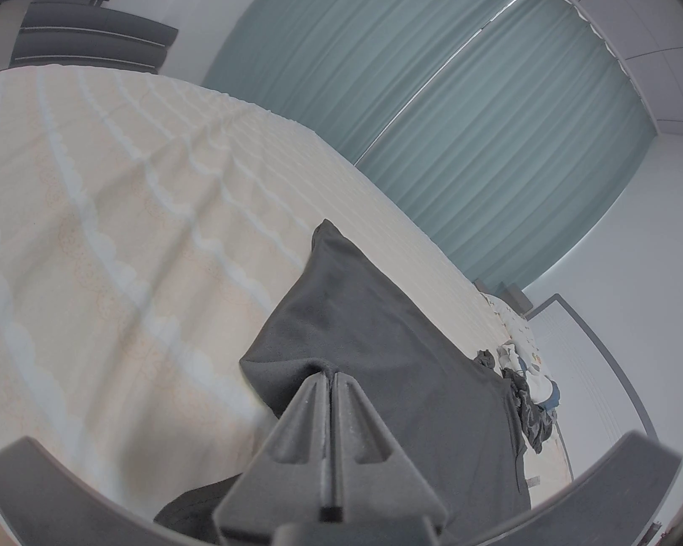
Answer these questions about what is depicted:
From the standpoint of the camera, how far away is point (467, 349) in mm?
448

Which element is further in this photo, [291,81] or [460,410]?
[291,81]

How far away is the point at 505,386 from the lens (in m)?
0.41

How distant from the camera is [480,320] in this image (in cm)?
76.8

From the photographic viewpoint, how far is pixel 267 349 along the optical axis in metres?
0.14

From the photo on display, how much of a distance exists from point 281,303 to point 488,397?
1.378 feet

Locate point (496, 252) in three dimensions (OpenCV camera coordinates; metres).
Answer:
(1.247, -0.151, 1.552)

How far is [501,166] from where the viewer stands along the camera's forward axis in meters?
1.25

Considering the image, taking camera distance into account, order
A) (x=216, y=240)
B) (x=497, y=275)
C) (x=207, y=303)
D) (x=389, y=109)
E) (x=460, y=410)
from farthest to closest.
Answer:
1. (x=497, y=275)
2. (x=389, y=109)
3. (x=460, y=410)
4. (x=216, y=240)
5. (x=207, y=303)

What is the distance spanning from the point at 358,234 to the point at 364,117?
1340mm

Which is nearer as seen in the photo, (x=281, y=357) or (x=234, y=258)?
(x=281, y=357)

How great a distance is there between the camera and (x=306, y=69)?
1.21 m

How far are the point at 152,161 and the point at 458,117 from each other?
1694mm

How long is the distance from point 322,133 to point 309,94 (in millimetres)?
322

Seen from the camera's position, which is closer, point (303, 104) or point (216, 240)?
point (216, 240)

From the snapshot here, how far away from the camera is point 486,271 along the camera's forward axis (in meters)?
1.64

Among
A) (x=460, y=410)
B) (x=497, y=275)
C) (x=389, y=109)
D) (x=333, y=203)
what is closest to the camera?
(x=460, y=410)

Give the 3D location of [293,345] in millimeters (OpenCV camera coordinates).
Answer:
(-35, 53, 154)

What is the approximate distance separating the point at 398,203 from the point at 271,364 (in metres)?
1.59

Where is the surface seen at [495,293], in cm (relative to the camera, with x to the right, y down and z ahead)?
(137.2, 18.5, 172.5)

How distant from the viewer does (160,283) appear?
0.12m

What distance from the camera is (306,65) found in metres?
1.20

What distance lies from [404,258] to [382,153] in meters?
1.18
